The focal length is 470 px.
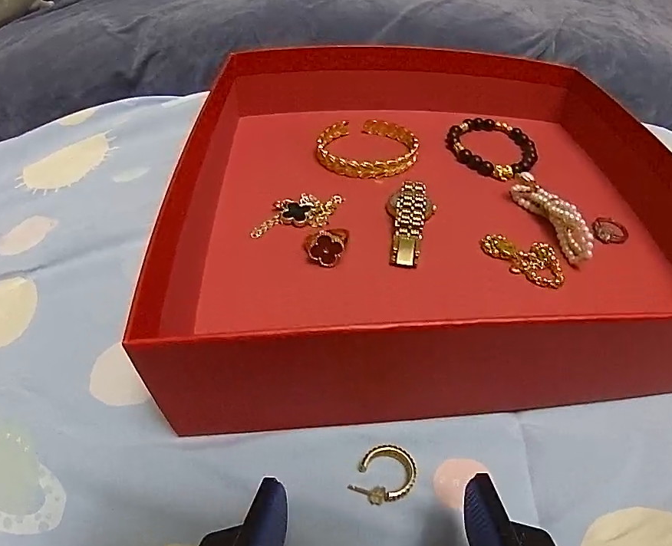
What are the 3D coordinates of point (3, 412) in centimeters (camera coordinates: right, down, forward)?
(-13.2, 4.6, 14.7)

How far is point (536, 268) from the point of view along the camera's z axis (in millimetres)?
202

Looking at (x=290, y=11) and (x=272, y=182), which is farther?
(x=290, y=11)

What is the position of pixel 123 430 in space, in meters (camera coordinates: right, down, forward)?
(-0.074, 0.050, 0.144)

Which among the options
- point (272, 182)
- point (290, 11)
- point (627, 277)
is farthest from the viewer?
point (290, 11)

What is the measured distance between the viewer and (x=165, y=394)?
127 millimetres

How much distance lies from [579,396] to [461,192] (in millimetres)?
133

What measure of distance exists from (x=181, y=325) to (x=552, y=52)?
807 millimetres

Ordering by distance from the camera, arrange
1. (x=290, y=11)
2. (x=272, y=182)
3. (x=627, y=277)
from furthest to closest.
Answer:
(x=290, y=11) > (x=272, y=182) > (x=627, y=277)

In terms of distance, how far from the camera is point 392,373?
128 millimetres

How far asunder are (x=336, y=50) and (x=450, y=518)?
0.905 feet

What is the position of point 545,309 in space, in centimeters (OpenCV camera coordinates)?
(8.8, 1.3, 18.7)

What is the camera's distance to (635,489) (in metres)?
0.13

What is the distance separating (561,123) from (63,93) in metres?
0.77

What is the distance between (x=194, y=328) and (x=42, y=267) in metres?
0.10

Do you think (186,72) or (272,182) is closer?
(272,182)

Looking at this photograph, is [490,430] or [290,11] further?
[290,11]

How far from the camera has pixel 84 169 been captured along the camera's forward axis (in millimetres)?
273

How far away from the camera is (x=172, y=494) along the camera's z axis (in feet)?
0.42

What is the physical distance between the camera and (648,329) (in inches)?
4.78

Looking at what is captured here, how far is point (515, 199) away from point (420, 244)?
69 millimetres

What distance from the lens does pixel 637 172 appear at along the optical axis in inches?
9.30

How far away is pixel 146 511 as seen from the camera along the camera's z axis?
12.3 centimetres
